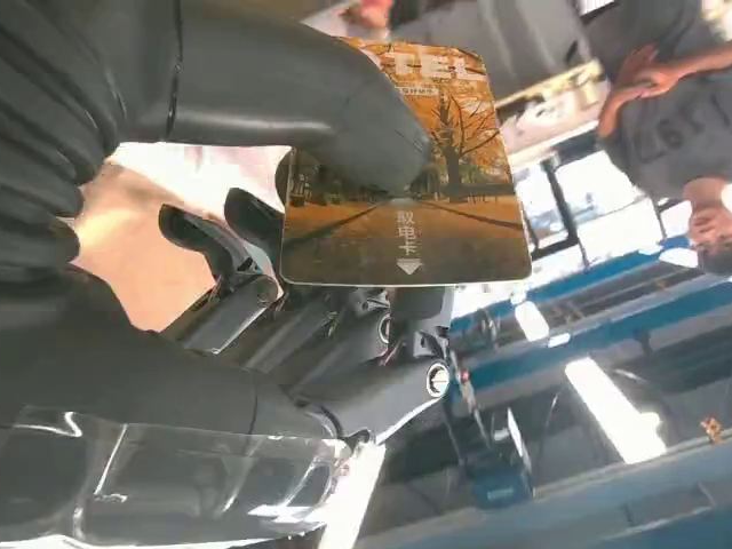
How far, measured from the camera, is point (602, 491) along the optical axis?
6.941 ft

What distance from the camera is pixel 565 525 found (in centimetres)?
218.4

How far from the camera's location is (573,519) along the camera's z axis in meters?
2.18

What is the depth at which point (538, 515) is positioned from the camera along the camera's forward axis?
219.8cm

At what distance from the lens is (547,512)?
7.183ft

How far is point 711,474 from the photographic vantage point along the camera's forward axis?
6.484ft

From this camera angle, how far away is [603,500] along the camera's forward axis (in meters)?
2.12

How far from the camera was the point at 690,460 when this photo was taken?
1996mm
